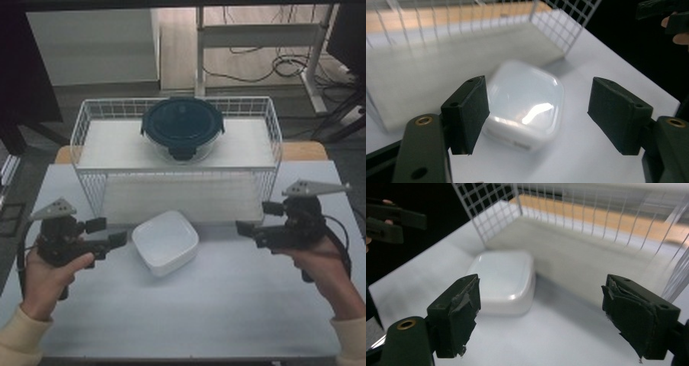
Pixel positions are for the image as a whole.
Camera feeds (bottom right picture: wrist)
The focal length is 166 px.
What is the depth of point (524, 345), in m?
0.27
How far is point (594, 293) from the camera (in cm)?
28.1
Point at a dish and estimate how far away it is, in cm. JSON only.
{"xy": [504, 280], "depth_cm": 27.8}
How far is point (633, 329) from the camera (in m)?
0.07
